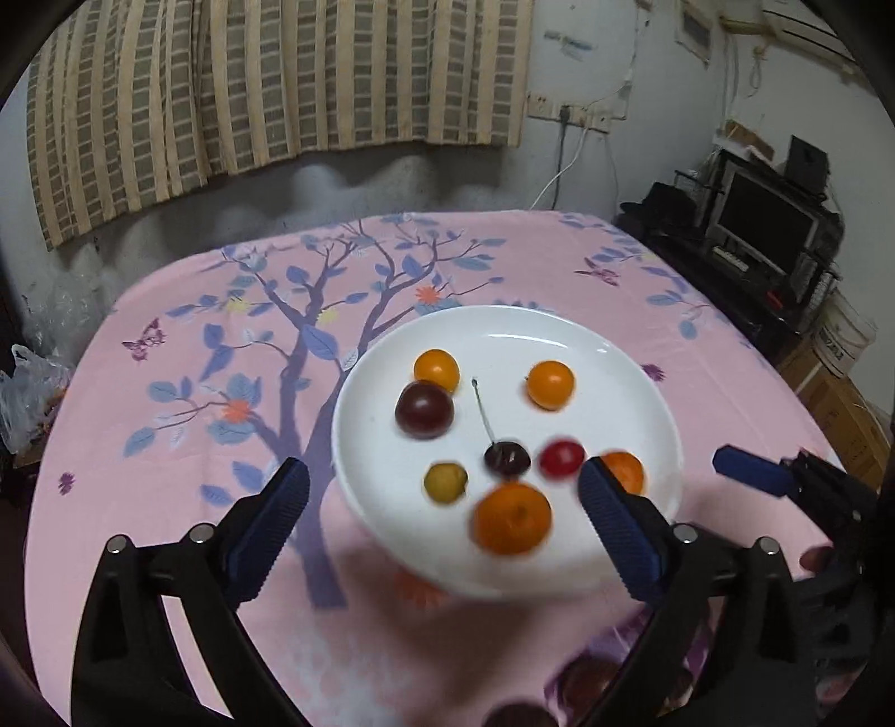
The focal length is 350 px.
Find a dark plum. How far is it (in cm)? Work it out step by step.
Location: (424, 410)
Edge pixels: (398, 400), (451, 422)
Apparent span = √((451 − 398)² + (422 − 400)²) = 57 px
Physical span ≈ 3.9 cm
Distance from the camera = focal length × physical span / apparent span = 350 × 3.9 / 57 = 23.9 cm
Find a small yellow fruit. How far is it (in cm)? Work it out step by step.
Location: (446, 482)
Edge pixels: (423, 484), (466, 484)
Apparent span = 466 − 423 = 43 px
Physical span ≈ 2.6 cm
Distance from the camera = focal length × physical span / apparent span = 350 × 2.6 / 43 = 21.2 cm
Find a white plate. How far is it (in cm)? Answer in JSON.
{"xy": [631, 386], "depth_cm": 26.8}
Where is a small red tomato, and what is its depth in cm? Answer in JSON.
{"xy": [562, 458], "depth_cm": 20.6}
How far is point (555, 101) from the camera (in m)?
0.785
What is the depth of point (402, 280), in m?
0.385
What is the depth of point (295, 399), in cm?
26.6
